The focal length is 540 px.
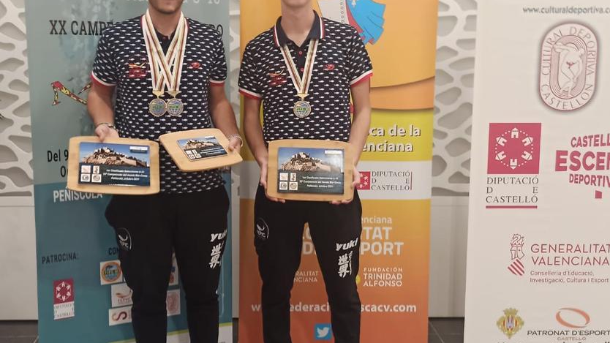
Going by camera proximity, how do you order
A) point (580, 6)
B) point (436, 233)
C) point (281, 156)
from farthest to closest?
point (436, 233) → point (580, 6) → point (281, 156)

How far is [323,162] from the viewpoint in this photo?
2034mm

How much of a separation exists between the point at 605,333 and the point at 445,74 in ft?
5.00

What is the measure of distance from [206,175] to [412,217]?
3.59 ft

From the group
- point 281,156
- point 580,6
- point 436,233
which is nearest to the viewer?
point 281,156

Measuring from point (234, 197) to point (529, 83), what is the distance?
162 cm

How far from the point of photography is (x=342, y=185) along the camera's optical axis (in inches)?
80.4

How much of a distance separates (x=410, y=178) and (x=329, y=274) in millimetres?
688

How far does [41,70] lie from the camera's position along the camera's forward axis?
2156 millimetres

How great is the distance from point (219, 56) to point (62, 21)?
68 cm

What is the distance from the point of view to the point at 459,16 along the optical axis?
3089 mm

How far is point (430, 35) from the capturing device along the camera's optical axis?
2550 millimetres

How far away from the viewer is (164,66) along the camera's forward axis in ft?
6.63

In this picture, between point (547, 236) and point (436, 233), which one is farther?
point (436, 233)

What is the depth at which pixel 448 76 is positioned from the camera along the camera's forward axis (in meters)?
3.16

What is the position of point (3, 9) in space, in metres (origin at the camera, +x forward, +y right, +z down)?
(2.83, -1.67, -0.89)

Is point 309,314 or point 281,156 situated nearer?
point 281,156

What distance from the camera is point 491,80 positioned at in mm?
2488

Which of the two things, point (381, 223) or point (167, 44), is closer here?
point (167, 44)

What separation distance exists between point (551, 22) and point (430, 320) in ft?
5.99

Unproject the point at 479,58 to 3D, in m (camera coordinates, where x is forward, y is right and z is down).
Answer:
(2.48, 0.78, -0.51)

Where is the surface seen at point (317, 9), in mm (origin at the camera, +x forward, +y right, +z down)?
(2453, 57, -741)

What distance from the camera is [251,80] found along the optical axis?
2.21 metres
